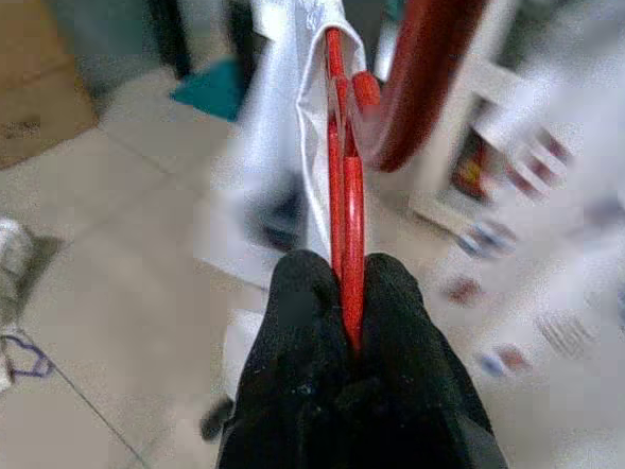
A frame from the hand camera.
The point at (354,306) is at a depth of 75 millimeters.
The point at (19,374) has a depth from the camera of 862 millimeters.
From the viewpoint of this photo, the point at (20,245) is 918 millimeters away.
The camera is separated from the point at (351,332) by 73 millimeters.
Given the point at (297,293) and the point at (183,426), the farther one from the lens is the point at (183,426).
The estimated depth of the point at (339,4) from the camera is 156 millimeters.
